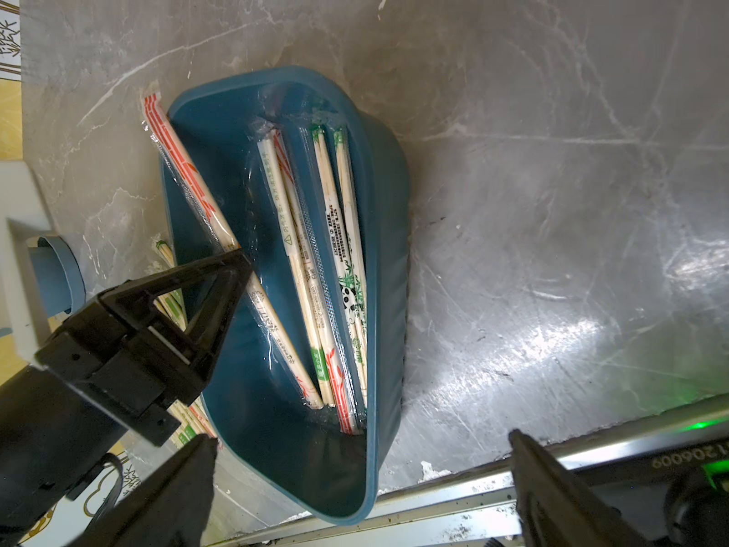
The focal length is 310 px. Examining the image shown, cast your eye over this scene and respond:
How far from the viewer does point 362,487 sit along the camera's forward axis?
0.202 meters

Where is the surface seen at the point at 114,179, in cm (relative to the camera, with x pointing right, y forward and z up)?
(-30.4, 35.8, 10.6)

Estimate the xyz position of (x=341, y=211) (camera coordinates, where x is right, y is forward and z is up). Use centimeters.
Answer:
(-1.5, 19.5, 3.7)

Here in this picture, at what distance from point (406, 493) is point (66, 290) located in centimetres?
60.4

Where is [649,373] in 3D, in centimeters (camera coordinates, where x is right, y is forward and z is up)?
(13.5, 15.2, -4.4)

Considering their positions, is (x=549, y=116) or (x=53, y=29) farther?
(x=53, y=29)

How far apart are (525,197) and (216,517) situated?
577mm

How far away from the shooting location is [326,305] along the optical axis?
22.7cm

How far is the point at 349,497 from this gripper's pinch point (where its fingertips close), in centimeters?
14.0

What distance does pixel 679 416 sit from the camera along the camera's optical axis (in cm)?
15.0

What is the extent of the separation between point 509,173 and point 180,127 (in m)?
0.189

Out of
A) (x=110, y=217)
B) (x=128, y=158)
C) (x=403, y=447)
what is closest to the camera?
(x=403, y=447)

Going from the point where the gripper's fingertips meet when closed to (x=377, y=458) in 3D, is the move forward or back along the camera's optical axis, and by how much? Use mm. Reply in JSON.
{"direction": "forward", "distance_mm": 69}

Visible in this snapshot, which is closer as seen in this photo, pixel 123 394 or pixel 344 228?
pixel 123 394

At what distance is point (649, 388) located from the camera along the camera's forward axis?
0.154m

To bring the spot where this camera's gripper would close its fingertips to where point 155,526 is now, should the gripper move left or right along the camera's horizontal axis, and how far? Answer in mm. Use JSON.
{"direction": "left", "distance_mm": 48}

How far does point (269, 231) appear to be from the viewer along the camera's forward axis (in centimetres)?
23.6

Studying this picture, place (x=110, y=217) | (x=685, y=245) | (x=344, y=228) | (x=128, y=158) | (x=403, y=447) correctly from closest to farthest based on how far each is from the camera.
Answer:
1. (x=685, y=245)
2. (x=344, y=228)
3. (x=403, y=447)
4. (x=128, y=158)
5. (x=110, y=217)

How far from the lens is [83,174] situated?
1.297 ft

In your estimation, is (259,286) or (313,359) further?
(313,359)

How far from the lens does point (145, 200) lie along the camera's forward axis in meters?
0.333

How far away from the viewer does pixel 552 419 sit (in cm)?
17.9

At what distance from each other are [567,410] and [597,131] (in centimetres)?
13.4

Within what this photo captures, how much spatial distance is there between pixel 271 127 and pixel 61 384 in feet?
0.554

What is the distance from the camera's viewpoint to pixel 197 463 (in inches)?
3.50

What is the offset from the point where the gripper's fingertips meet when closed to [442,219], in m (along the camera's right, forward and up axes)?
(0.048, 0.086, 0.080)

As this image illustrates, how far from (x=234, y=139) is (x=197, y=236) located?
66mm
